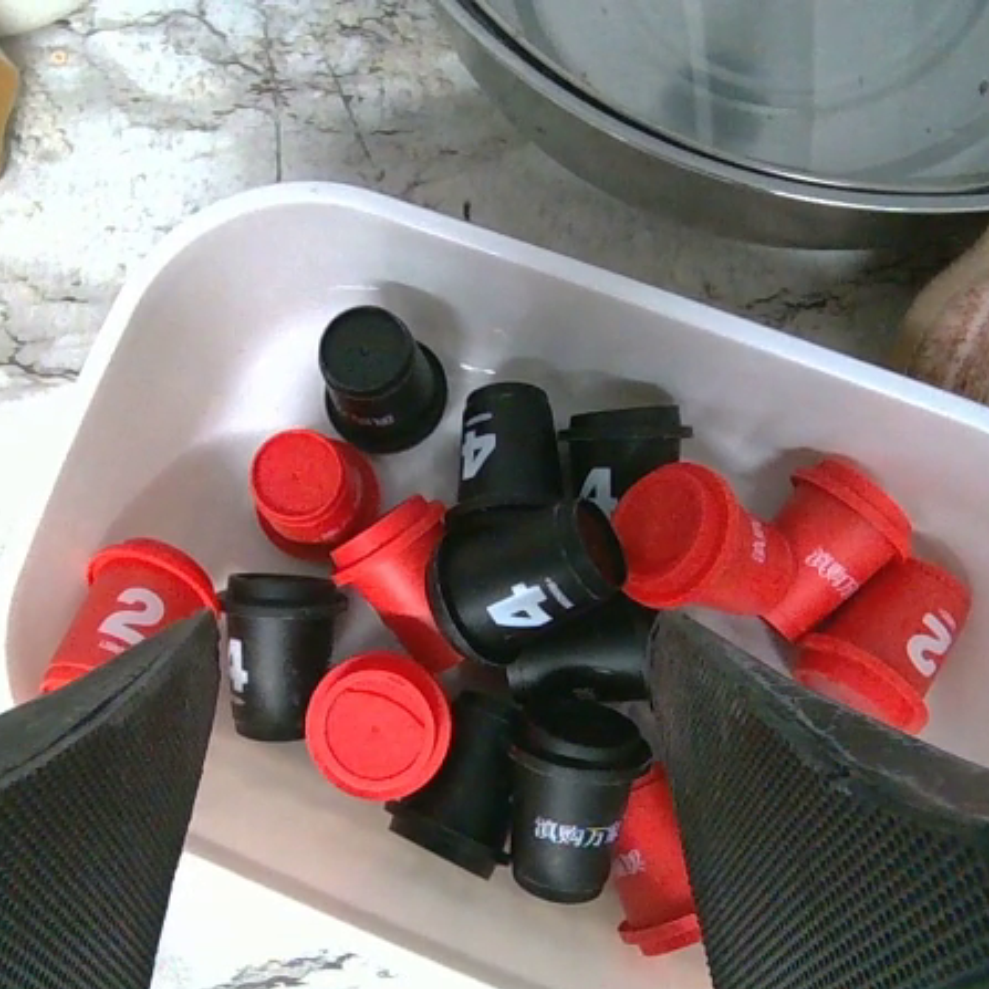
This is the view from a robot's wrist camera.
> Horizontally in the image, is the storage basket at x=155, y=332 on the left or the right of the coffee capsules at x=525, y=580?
left
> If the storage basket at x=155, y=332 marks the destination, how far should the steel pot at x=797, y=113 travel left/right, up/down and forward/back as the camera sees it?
18.4 cm left; 8.1 cm down; 5.2 cm back
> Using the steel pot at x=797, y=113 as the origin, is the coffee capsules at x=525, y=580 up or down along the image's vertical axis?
down
